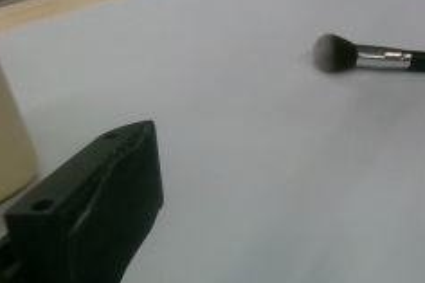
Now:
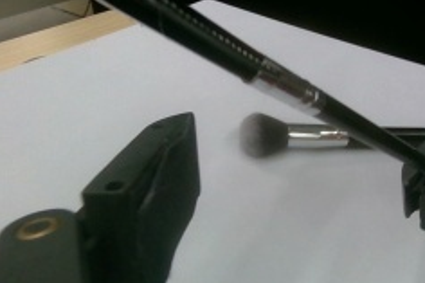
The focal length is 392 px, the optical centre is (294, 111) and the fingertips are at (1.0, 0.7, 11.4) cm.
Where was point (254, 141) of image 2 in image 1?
[328, 56]
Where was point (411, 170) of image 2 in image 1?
out of view
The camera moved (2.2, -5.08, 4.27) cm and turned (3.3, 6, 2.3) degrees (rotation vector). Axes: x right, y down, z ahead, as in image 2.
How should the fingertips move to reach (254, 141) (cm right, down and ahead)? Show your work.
In image 1: (328, 56)
Lens distortion: small
Without the rotation = (328, 56) rotated by (-3.3, -6, -2.3) degrees = (285, 79)
Parallax in y = 79 - 141 = -62 px
Pixels from centre = 79 - 111 = -32 px
Depth = (focal length * move down - pixels from centre * move ahead) / parallax = (392 * (-5.08) - (-32) * 4.27) / (-62) = (-1991.36 - (-136.64)) / (-62) = -1854.72 / (-62) = 29.9 cm
Right of the camera = (x - centre x) * depth / focal length = (254 - 294) * 29.9 / 392 = -3.1 cm
Down from the camera = (y - centre y) * depth / focal length = (141 - 111) * 29.9 / 392 = 2.3 cm
Offset = (right, down, depth) - fingertips = (-3.1, 2.3, 29.9) - (1.0, 0.7, 11.4) = (-4.1, 1.6, 18.5) cm
Between the fingers? no
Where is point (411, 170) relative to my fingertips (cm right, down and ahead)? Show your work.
In image 1: out of view, so can't triangulate
Estimated depth: about 14.8 cm
Right of the camera = (x - centre x) * depth / focal length = (411 - 294) * 14.8 / 392 = 4.4 cm
Down from the camera = (y - centre y) * depth / focal length = (170 - 111) * 14.8 / 392 = 2.2 cm
Offset = (right, down, depth) - fingertips = (4.4, 2.2, 14.8) - (1.0, 0.7, 11.4) = (3.4, 1.5, 3.4) cm
Between the fingers? no
